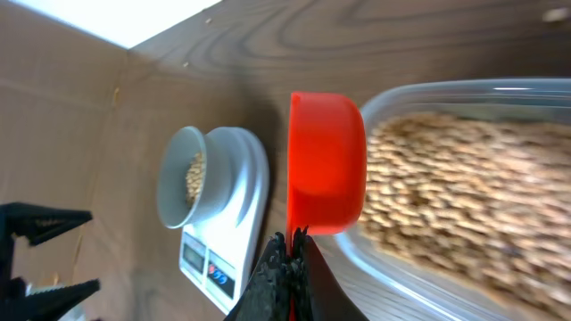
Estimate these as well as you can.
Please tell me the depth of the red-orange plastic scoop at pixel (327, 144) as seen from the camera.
About 10.5 centimetres
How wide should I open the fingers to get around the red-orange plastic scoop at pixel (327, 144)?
About 2.9 centimetres
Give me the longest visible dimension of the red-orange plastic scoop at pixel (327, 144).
About 5.5 centimetres
